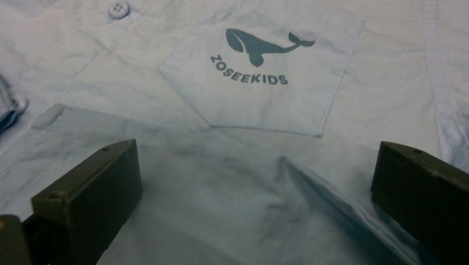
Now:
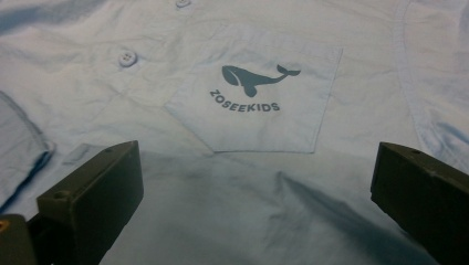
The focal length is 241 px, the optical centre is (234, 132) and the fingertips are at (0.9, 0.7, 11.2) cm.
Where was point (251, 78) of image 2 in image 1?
[258, 46]
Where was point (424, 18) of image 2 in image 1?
out of view
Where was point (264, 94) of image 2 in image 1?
[272, 64]
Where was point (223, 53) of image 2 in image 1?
[229, 14]
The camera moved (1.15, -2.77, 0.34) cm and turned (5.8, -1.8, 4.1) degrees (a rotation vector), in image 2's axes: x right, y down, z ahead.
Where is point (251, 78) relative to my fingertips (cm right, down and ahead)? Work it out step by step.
In image 1: (258, 46)
Lens distortion: small
With the camera's turn undone = (258, 46) rotated by (-5.8, 1.8, -4.1) degrees = (260, 71)
Shift in x = 260 - 251 = 9 px, too small to triangulate
Depth by eye ≈ 14.7 cm
Right of the camera = (x - centre x) * depth / focal length = (251 - 234) * 14.7 / 241 = 1.0 cm
Down from the camera = (y - centre y) * depth / focal length = (78 - 132) * 14.7 / 241 = -3.3 cm
Offset = (right, down, depth) - fingertips = (1.0, -3.3, 14.7) - (0.9, 0.7, 11.2) = (0.1, -4.0, 3.5) cm
If I closed now, would that point be between the fingertips? no
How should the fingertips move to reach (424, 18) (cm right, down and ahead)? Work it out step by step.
In image 1: out of view, so can't triangulate
Depth by eye ≈ 17.3 cm
Right of the camera ≈ 13.8 cm
Down from the camera ≈ -8.3 cm
Offset = (right, down, depth) - fingertips = (13.8, -8.3, 17.3) - (0.9, 0.7, 11.2) = (12.9, -9.0, 6.1) cm
If I closed now, would that point be between the fingertips? no
